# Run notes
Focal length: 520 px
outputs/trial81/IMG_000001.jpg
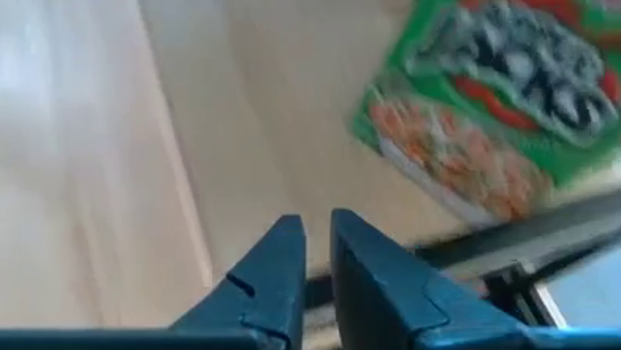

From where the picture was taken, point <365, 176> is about twenty-one centimetres away.
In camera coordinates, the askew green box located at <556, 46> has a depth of fifteen centimetres.
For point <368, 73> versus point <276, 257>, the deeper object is point <368, 73>.
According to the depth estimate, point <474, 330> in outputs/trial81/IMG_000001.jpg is six centimetres from the camera.
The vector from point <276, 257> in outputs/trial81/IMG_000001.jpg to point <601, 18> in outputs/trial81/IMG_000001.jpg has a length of eleven centimetres.
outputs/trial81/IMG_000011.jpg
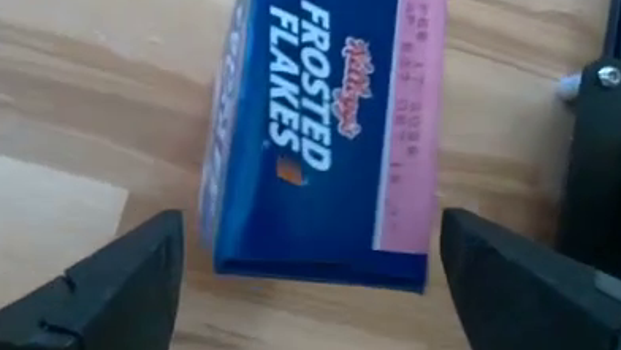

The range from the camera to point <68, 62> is twenty centimetres.
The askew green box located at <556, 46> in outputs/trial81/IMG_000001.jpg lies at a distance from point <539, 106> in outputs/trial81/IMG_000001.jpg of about two centimetres.
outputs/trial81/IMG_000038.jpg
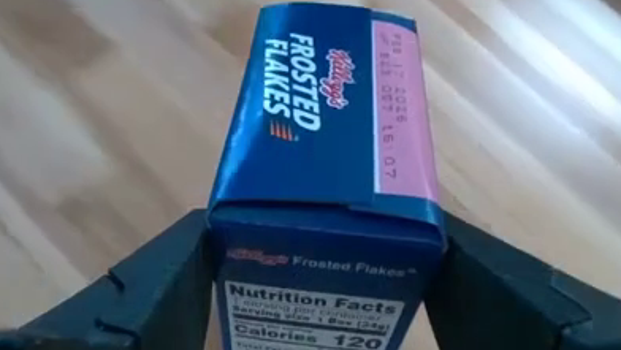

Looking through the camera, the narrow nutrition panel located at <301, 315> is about eleven centimetres away.
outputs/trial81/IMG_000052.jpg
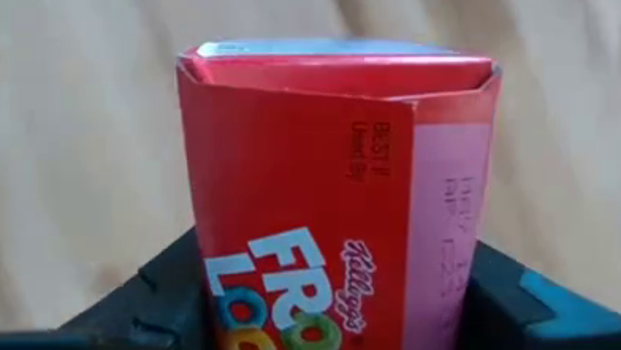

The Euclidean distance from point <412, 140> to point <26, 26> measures twenty-eight centimetres.
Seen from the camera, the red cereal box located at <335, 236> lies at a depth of six centimetres.
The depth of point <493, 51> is twenty-eight centimetres.
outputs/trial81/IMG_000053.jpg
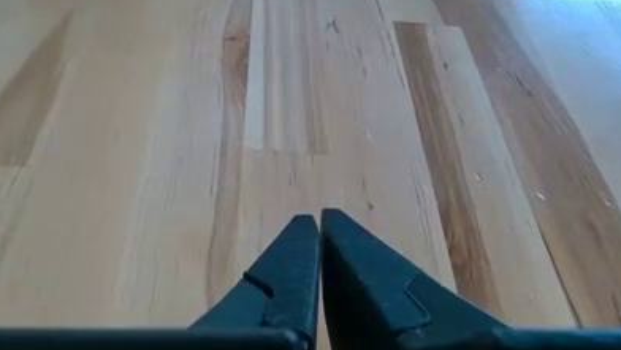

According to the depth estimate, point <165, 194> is twenty-two centimetres from the camera.
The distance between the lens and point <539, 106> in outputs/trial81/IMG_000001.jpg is sixteen centimetres.
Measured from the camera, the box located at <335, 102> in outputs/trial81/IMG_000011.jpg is ten centimetres away.
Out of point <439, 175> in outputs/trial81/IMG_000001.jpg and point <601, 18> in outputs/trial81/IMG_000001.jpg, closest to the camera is point <601, 18> in outputs/trial81/IMG_000001.jpg.
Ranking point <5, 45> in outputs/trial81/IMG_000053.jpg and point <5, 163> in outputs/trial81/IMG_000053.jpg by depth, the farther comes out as point <5, 45> in outputs/trial81/IMG_000053.jpg.
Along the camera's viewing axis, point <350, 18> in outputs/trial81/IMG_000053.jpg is thirty-two centimetres out.
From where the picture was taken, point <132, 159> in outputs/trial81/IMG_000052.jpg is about twenty-seven centimetres away.
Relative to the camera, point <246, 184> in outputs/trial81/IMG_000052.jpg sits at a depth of six centimetres.
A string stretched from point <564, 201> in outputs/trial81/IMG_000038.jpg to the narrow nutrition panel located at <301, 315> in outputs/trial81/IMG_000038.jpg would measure twenty-five centimetres.
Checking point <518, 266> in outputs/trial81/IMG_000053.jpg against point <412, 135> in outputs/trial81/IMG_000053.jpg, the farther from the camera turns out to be point <412, 135> in outputs/trial81/IMG_000053.jpg.
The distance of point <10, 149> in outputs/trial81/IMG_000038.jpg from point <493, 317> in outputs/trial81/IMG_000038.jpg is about twenty-three centimetres.
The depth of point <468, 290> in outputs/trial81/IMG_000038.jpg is eight centimetres.
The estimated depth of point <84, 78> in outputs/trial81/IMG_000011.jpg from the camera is twenty-one centimetres.
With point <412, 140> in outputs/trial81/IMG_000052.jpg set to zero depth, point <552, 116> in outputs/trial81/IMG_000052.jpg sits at twenty-two centimetres.
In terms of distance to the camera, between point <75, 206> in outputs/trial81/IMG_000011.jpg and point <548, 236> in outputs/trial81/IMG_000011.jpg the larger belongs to point <548, 236> in outputs/trial81/IMG_000011.jpg.
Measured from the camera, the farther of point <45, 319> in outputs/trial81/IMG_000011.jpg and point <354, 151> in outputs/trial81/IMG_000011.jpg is point <354, 151> in outputs/trial81/IMG_000011.jpg.
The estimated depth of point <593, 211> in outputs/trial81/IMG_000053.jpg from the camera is twenty-five centimetres.
